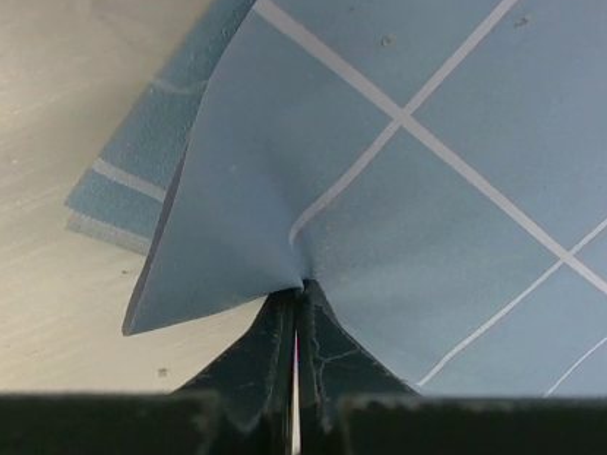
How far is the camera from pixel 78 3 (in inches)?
3.48

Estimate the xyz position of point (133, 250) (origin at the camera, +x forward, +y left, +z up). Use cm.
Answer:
(12.4, 3.7, -0.5)

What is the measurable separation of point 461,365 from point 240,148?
124 millimetres

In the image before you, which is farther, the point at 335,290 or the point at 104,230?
the point at 335,290

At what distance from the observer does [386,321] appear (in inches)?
6.68

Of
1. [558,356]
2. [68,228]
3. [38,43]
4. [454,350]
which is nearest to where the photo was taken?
[38,43]

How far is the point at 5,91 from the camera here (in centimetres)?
9.3

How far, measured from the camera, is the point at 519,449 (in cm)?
3.2

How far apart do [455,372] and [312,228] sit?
0.312 ft

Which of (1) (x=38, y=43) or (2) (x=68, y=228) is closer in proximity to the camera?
(1) (x=38, y=43)

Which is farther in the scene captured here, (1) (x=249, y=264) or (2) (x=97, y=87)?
(1) (x=249, y=264)

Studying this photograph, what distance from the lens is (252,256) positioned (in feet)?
0.438

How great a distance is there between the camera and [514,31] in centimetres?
11.9

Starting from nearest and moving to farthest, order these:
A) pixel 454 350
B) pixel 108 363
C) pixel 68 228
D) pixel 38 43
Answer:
1. pixel 38 43
2. pixel 68 228
3. pixel 108 363
4. pixel 454 350

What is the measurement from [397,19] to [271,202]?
46mm

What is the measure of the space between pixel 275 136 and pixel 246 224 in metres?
0.022

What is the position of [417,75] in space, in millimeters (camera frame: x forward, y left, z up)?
(119, -24, 32)

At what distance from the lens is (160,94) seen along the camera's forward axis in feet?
0.336

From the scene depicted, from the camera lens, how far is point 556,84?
0.435 feet

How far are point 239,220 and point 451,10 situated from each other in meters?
0.061

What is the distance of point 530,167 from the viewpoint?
0.485ft

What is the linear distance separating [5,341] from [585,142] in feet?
0.494

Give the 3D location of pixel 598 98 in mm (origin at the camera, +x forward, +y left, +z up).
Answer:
(140, -73, 32)
